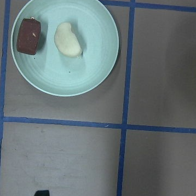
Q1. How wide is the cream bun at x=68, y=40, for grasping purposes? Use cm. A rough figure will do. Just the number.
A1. 4

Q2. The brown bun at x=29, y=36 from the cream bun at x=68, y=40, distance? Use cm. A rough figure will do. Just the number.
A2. 7

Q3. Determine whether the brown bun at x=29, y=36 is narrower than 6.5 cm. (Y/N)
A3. Y.

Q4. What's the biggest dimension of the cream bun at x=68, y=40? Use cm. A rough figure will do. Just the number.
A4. 6

